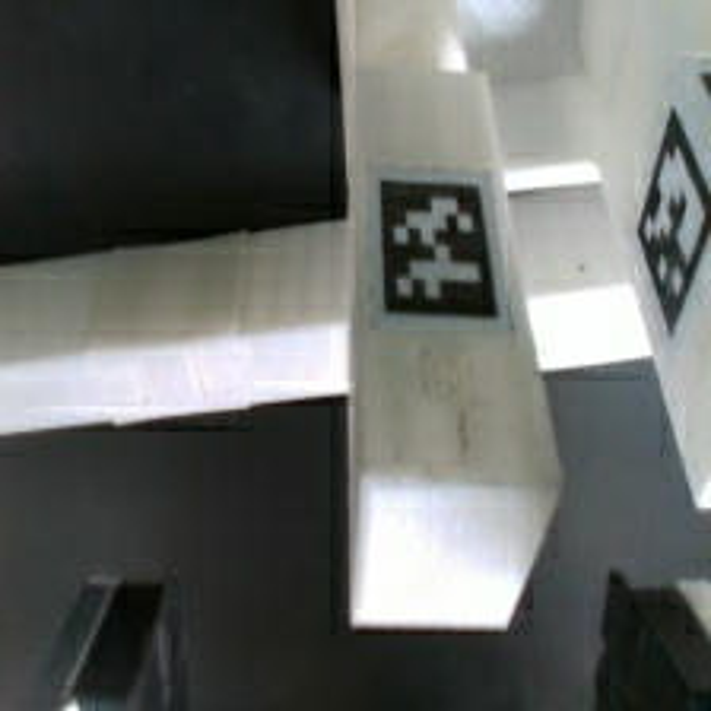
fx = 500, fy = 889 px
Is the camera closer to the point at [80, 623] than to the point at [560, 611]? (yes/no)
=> Yes.
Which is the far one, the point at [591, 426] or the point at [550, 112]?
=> The point at [591, 426].
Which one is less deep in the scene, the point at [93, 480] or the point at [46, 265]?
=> The point at [46, 265].
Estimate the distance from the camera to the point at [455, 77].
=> Around 0.112 m.
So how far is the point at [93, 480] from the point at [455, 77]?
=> Around 0.221 m.
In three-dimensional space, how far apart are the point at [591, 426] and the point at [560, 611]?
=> Around 0.107 m.
